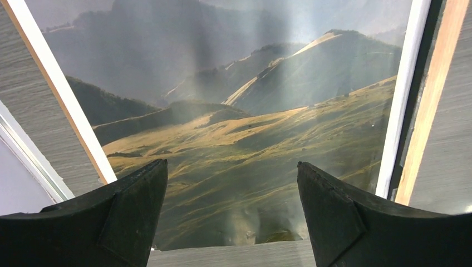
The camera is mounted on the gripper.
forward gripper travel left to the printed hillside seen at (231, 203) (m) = 0.036
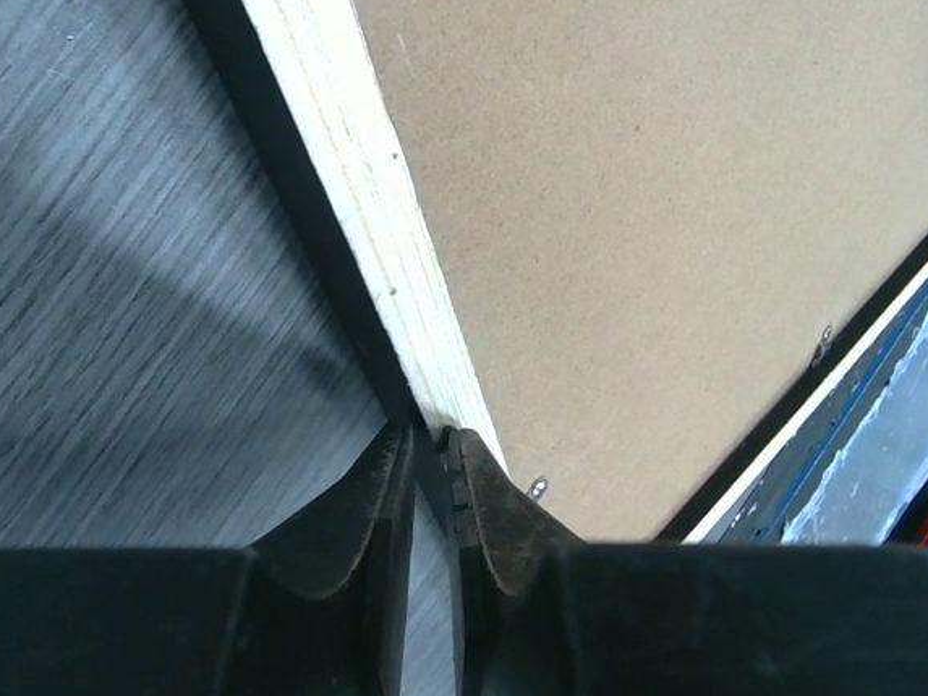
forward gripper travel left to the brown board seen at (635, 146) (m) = 0.062
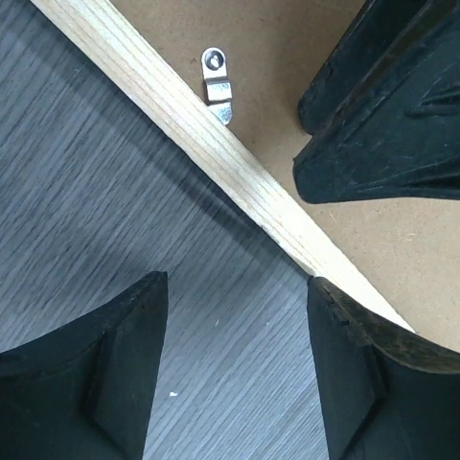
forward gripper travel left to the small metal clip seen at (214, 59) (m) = 0.039
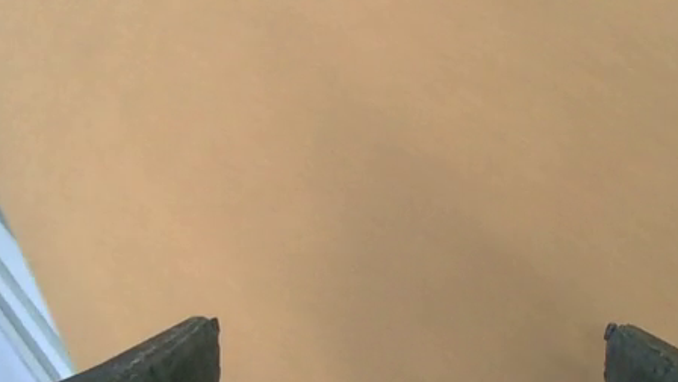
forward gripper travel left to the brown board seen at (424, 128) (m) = 0.075
